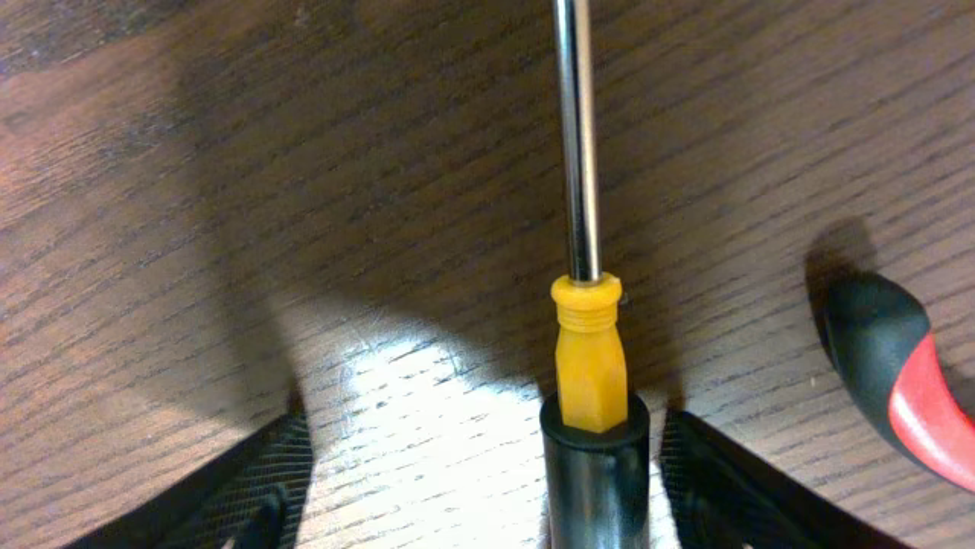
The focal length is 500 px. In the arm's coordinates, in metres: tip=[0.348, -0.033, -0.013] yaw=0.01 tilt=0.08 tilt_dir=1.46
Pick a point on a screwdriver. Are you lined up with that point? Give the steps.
Screwdriver: at (594, 414)
Going straight down, the gripper lands at: (481, 446)
Gap right in the image ~ 0.018 m
Gap up in the image ~ 0.019 m
Image right, in the arm's axes = (cos(yaw), sin(yaw)) = (cos(0.01), sin(0.01)) = (1.000, 0.010)
Image up, in the arm's axes = (-sin(yaw), cos(yaw)) = (-0.010, 1.000)
Move = gap right * image right + gap up * image up = 0.018 * (1.000, 0.010) + 0.019 * (-0.010, 1.000) = (0.018, 0.019) m
Goal = tip + move = (0.348, -0.033) + (0.018, 0.019) = (0.366, -0.014) m
Distance to move = sqrt(0.018**2 + 0.019**2) = 0.026 m
Lined up (within 0.02 m)? 0.026 >= 0.02, so no
